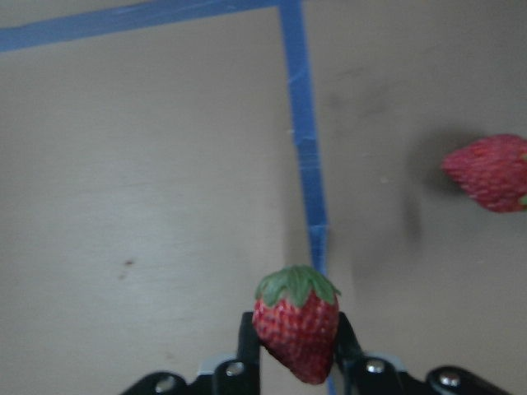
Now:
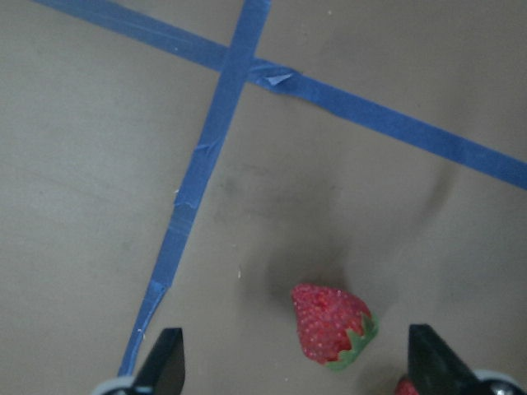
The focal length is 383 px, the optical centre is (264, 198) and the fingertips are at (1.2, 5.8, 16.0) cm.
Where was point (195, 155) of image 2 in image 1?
[292, 90]
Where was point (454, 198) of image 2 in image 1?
out of view
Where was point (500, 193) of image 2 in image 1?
out of view
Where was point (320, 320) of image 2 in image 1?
[492, 164]
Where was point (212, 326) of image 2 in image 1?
[385, 242]
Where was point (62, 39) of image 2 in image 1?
[138, 52]
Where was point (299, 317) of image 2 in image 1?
[465, 180]
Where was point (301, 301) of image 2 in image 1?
[458, 166]
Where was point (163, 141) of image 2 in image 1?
[259, 93]
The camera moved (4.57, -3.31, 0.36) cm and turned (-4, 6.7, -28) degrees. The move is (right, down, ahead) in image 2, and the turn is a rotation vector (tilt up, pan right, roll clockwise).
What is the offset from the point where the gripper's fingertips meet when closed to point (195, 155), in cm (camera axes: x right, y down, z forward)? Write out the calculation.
In image 1: (292, 90)
Lens distortion: small
With the camera's turn undone = (292, 90) rotated by (4, -6.7, 28) degrees = (303, 78)
Shift in x = 303 - 195 = 108 px
Pixels from centre = 303 - 264 = 39 px
Depth = (focal length × move right - pixels from centre × move ahead) / shift = (383 × 4.57 - 39 × 0.36) / 108 = (1750.31 - 14.04) / 108 = 1736.27 / 108 = 16.1 cm
Right of the camera = (x - centre x) × depth / focal length = (195 - 264) × 16.1 / 383 = -2.9 cm
Down from the camera = (y - centre y) × depth / focal length = (155 - 198) × 16.1 / 383 = -1.8 cm
From the fingertips = (right, down, depth) - fingertips = (-2.9, -1.8, 16.1) - (1.2, 5.8, 16.0) = (-4.1, -7.6, 0.1) cm
Between the fingers? no
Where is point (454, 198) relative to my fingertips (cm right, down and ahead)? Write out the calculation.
In image 1: out of view, so can't triangulate
Depth by eye ≈ 16.1 cm
Right of the camera = (x - centre x) × depth / focal length = (454 - 264) × 16.1 / 383 = 8.0 cm
Down from the camera = (y - centre y) × depth / focal length = (198 - 198) × 16.1 / 383 = 0.0 cm
From the fingertips = (right, down, depth) - fingertips = (8.0, 0.0, 16.1) - (1.2, 5.8, 16.0) = (6.8, -5.8, 0.1) cm
Between the fingers? no
